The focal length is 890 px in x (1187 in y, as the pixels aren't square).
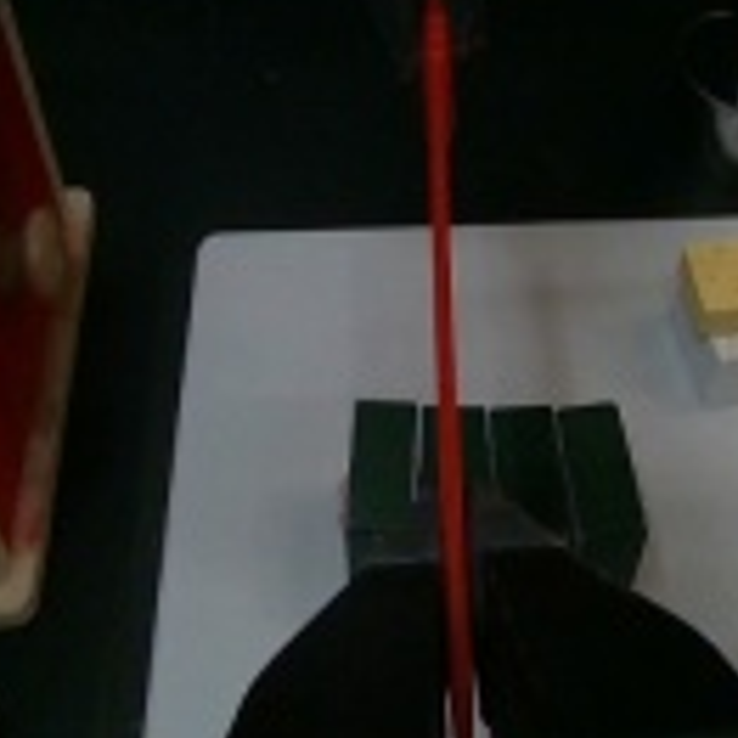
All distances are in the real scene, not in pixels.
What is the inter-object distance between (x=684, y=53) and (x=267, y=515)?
275mm

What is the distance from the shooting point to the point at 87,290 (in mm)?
368

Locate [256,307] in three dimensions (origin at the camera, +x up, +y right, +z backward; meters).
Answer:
(0.019, -0.044, -0.357)

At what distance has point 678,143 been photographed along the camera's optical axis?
0.40 m

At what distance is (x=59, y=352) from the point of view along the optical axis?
0.33 meters

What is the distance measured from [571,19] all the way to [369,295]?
180 millimetres

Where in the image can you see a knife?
(442,216)

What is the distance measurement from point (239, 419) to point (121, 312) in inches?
2.66

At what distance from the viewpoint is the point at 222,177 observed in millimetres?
399

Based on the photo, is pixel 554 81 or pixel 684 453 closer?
pixel 684 453

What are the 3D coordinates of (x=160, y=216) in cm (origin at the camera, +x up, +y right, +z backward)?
(4.9, -8.9, -38.8)

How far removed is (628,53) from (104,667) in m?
0.32

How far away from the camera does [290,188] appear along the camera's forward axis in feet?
1.29

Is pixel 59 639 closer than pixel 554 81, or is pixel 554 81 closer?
pixel 59 639

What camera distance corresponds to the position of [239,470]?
319 millimetres

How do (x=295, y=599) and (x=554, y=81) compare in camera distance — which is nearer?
(x=295, y=599)

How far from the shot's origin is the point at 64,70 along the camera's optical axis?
444 millimetres

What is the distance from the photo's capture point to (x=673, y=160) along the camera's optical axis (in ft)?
1.29
